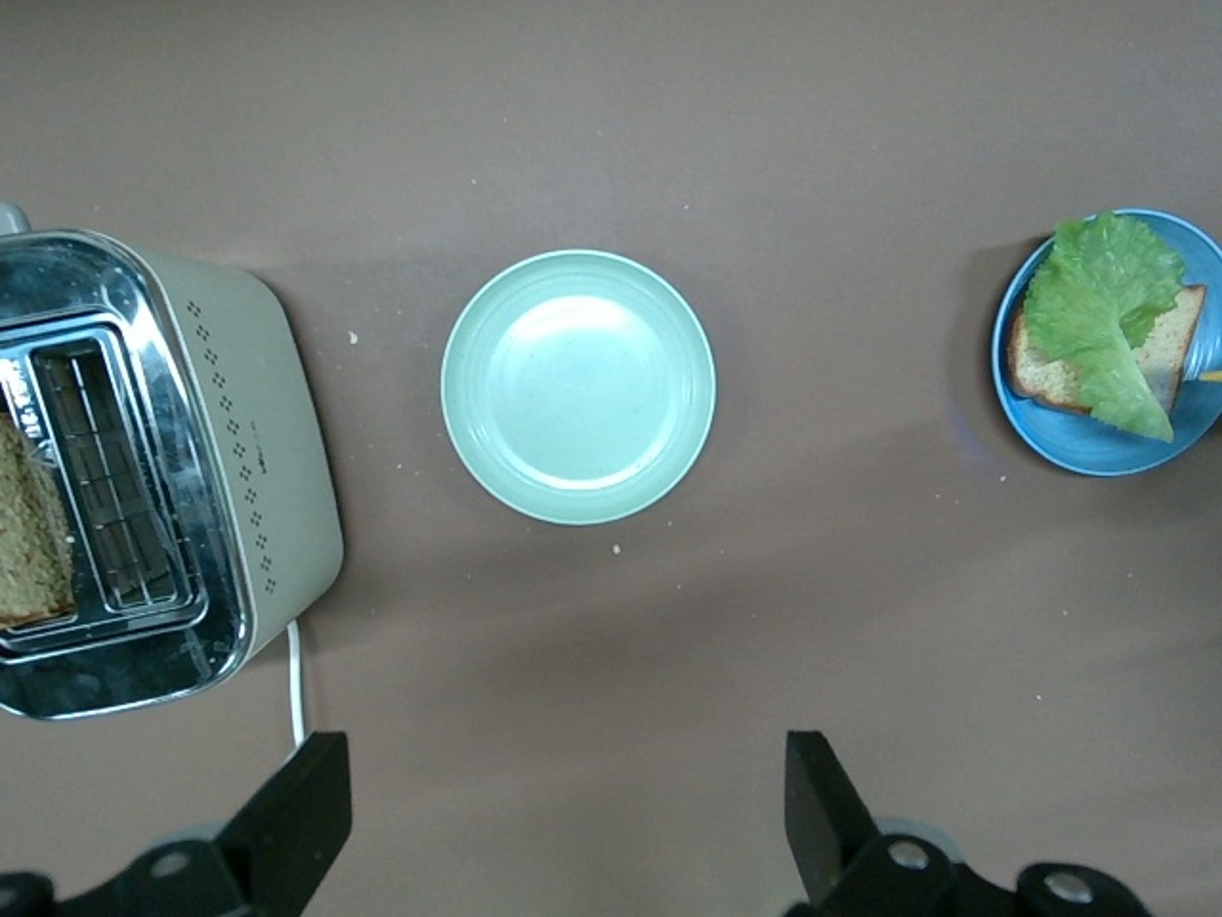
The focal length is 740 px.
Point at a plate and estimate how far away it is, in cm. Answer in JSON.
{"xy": [579, 381], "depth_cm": 55.4}
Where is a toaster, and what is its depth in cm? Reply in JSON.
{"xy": [159, 402], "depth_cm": 36.9}
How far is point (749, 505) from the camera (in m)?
0.580
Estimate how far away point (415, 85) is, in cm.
52.4
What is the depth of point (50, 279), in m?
0.356
